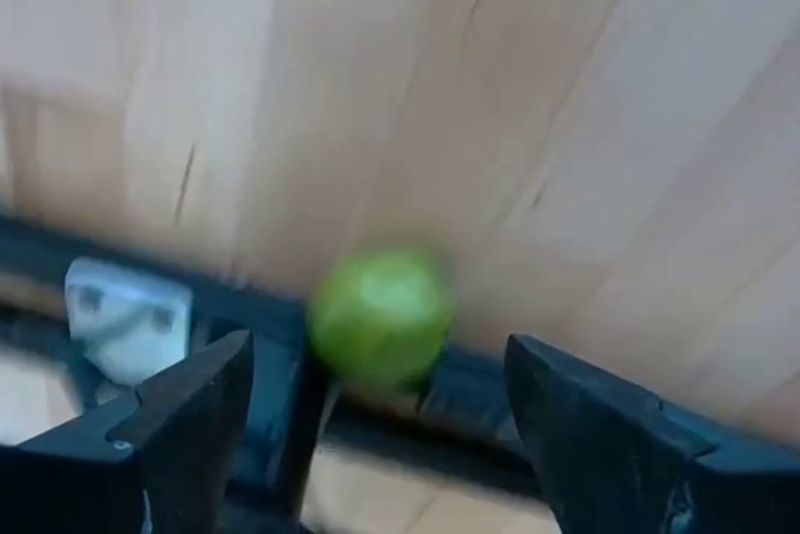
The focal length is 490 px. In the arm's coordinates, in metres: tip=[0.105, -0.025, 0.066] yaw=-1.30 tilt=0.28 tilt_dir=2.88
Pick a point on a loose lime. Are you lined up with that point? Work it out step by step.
Loose lime: pixel (379, 316)
Spot straight below the gripper: (399, 193)
Gap right in the image: about -0.004 m
Gap up in the image: about -0.029 m
Image right, in the arm's axes = (cos(yaw), sin(yaw)) = (cos(-1.30), sin(-1.30)) = (0.267, -0.964)
Image up, in the arm's axes = (-sin(yaw), cos(yaw)) = (0.964, 0.267)
Move = gap right * image right + gap up * image up = -0.004 * (0.267, -0.964) + (-0.029) * (0.964, 0.267) = (-0.029, -0.004) m
Target = tip + move = (0.105, -0.025) + (-0.029, -0.004) = (0.076, -0.029) m
Distance to move = sqrt((-0.029)^2 + (-0.004)^2) = 0.029 m
Lined up (within 0.02 m)? 0.029 >= 0.02, so no
